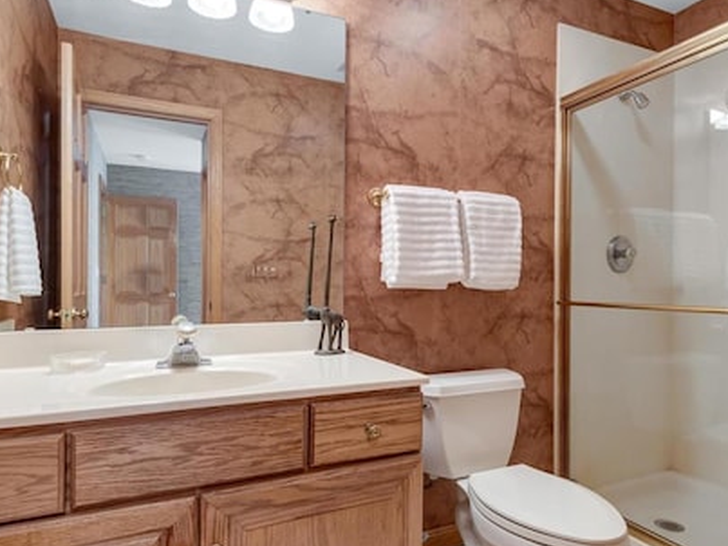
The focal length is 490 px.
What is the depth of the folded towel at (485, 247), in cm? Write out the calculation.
Edges: (488, 192), (488, 290)
Actual span ≈ 36.5 cm
Apparent span = 290 − 192 = 98 px
Distance = focal length × actual span / apparent span = 490 × 36.5 / 98 = 182.5 cm
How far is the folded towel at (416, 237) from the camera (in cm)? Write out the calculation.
Edges: (420, 186), (420, 289)
Actual span ≈ 35.7 cm
Apparent span = 289 − 186 = 103 px
Distance = focal length × actual span / apparent span = 490 × 35.7 / 103 = 169.8 cm
